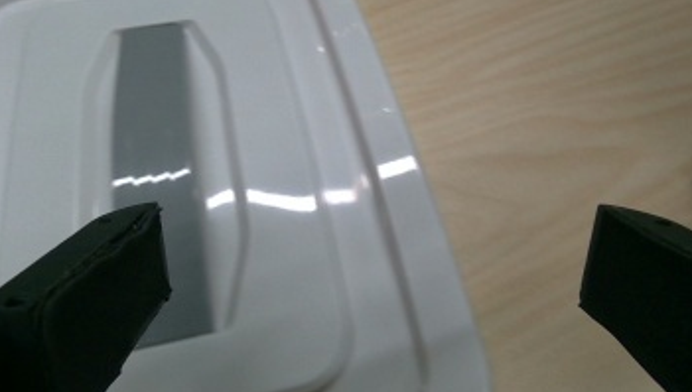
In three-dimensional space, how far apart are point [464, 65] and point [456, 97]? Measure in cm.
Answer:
A straight line from point [464, 65] to point [456, 97] would be 1.8 centimetres long.
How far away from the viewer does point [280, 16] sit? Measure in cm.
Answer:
The scene depth at point [280, 16] is 18.6 centimetres.
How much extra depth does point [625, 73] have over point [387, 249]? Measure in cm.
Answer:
With point [387, 249] set to zero depth, point [625, 73] sits at 4.3 centimetres.
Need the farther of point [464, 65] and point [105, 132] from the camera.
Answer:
Comparing point [105, 132] and point [464, 65], the more distant object is point [464, 65].
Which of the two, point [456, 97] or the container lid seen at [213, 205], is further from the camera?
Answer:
Of point [456, 97] and the container lid seen at [213, 205], the one sitting further away is point [456, 97].
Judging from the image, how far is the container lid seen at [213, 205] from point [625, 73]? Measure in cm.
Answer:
The distance from the container lid seen at [213, 205] to point [625, 73] is 18.2 centimetres.
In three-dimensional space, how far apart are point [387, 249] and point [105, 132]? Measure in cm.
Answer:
Between point [387, 249] and point [105, 132], the distance is 11.3 centimetres.
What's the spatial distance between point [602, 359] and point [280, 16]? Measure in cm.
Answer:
The real-world distance between point [602, 359] and point [280, 16] is approximately 17.7 centimetres.
